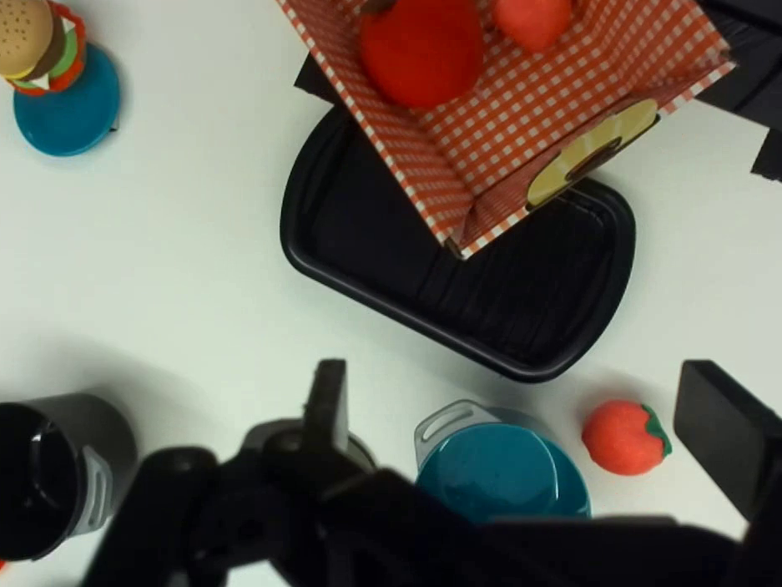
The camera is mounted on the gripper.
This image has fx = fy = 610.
Operator: What does the tomato measure across? Say it as you would aloud.
Robot: forty-one millimetres
Operator: How far off is the blue pot from whoever took this picture? Say it as you would aloud.
Robot: four hundred six millimetres
Operator: Work out how far the tomato is from the camera's viewpoint. Say it as you would aloud.
Robot: four hundred thirteen millimetres
